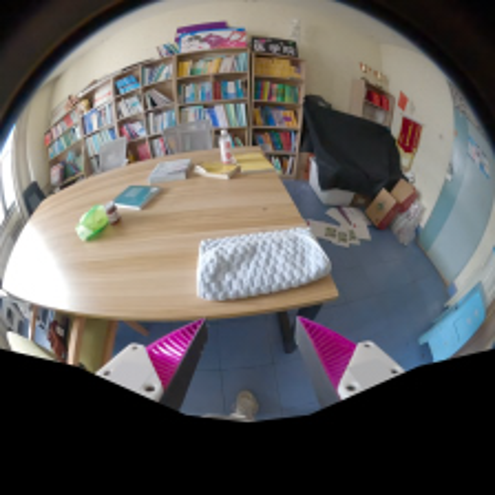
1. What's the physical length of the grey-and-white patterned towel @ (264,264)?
about 34.1cm
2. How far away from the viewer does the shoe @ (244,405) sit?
about 66.6cm
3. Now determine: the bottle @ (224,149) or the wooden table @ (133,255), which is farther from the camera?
the bottle
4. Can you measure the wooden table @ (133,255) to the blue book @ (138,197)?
about 36.7cm
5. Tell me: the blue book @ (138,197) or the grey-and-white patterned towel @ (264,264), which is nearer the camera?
the grey-and-white patterned towel
